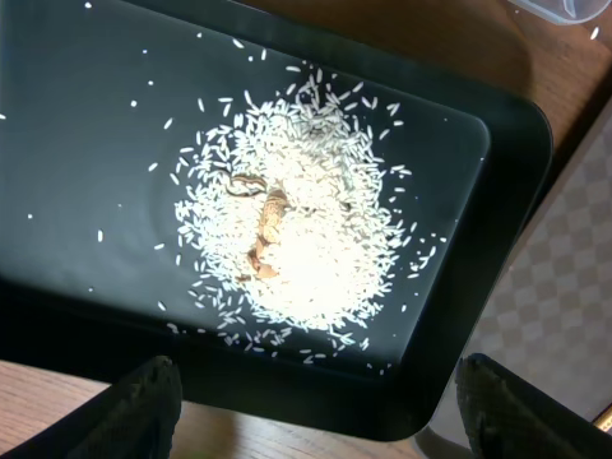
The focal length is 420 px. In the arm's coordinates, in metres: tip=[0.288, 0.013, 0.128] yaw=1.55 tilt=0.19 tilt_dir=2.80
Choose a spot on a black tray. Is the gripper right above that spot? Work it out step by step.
Black tray: at (8, 305)
Going straight down, the gripper lands at: (299, 227)
Error right in the picture: about -0.163 m
Error up in the picture: about -0.046 m
Picture right, in the arm's axes = (cos(yaw), sin(yaw)) = (cos(1.55), sin(1.55)) = (0.021, 1.000)
Picture up, in the arm's axes = (-sin(yaw), cos(yaw)) = (-1.000, 0.021)
Move = error right * picture right + error up * picture up = -0.163 * (0.021, 1.000) + (-0.046) * (-1.000, 0.021) = (0.043, -0.164) m
New position = tip + move = (0.288, 0.013) + (0.043, -0.164) = (0.331, -0.151) m
Length of the move = sqrt(0.043^2 + (-0.164)^2) = 0.170 m
Lined up (within 0.02 m)? 0.170 >= 0.02, so no
